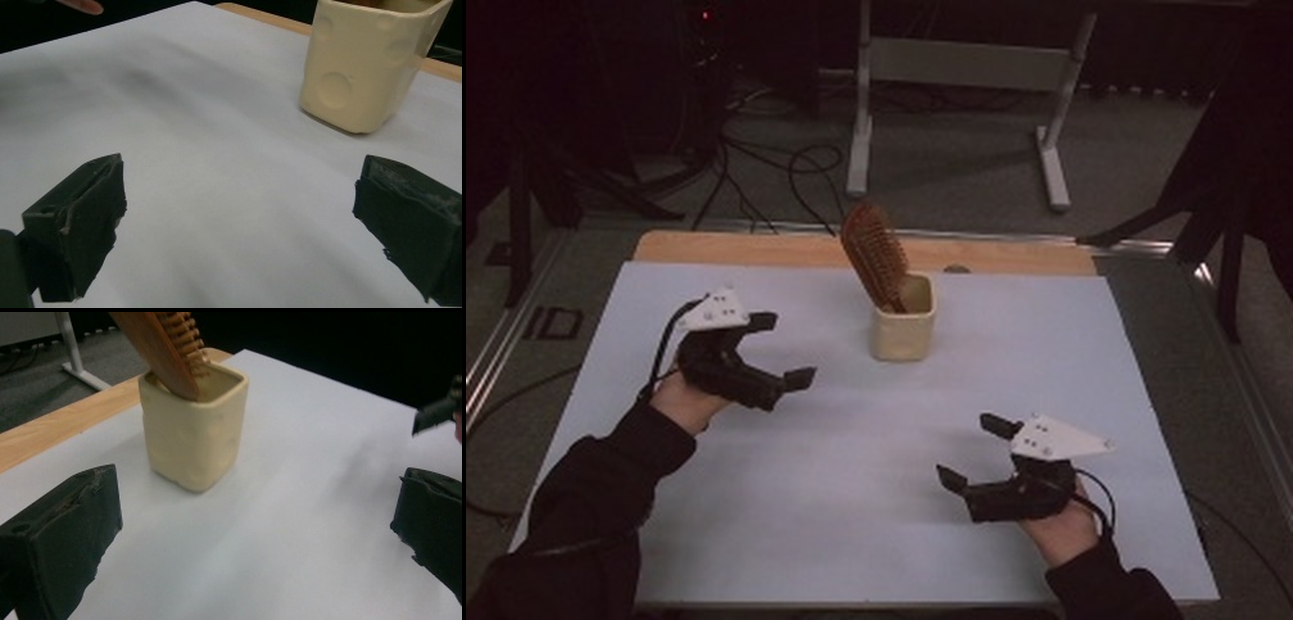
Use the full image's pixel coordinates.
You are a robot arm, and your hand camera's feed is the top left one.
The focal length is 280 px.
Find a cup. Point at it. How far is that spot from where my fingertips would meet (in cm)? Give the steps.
Where the fingertips would meet: at (233, 169), depth ≈ 11.2 cm
Cup: at (370, 61), depth ≈ 21.2 cm
Forward = object depth − fingertip depth = 21.2 − 11.2 = 10.0 cm
Right of the fingertips ≈ 11.3 cm
Down from the fingertips ≈ -7.8 cm
Distance = √(forward² + right² + down²) = √(10.0² + 11.3² + (-7.8)²) = 17.0 cm
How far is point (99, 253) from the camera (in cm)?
7.6
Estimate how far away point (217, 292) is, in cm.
16.7
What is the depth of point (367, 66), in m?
0.215
